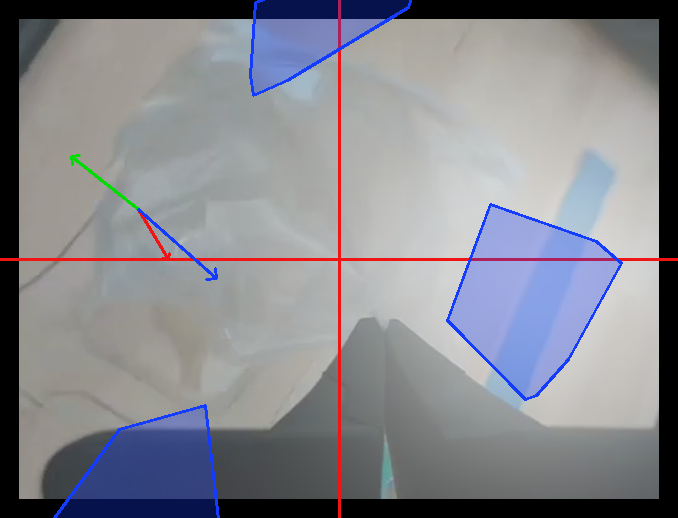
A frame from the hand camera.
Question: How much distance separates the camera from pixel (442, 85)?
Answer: 425mm

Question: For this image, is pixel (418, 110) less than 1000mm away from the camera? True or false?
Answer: True

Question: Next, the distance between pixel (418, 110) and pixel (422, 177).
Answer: 65mm

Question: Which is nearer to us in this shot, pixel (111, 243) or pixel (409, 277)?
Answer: Pixel (111, 243)

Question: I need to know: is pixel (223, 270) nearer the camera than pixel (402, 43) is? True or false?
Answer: True

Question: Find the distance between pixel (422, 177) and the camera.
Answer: 413mm

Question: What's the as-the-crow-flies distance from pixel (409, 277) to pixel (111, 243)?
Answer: 253mm

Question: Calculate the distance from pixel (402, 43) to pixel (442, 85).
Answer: 55mm

